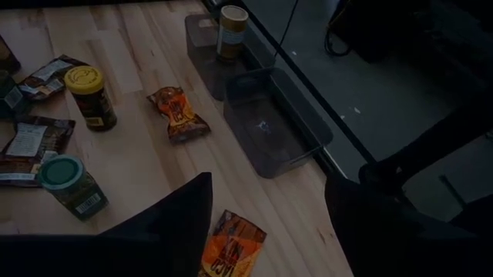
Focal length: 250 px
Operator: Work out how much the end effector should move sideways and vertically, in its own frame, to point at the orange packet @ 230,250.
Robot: Left 37 millimetres / down 222 millimetres.
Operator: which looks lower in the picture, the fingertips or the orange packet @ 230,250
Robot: The orange packet @ 230,250.
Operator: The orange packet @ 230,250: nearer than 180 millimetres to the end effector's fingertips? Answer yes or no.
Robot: No.
